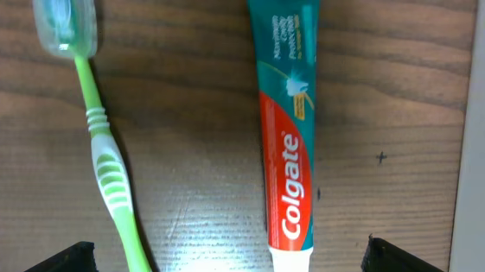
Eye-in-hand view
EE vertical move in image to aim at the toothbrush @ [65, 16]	Up
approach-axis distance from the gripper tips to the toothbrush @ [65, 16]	5 cm
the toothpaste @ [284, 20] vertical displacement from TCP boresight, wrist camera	Up by 7 cm
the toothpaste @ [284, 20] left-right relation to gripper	Right
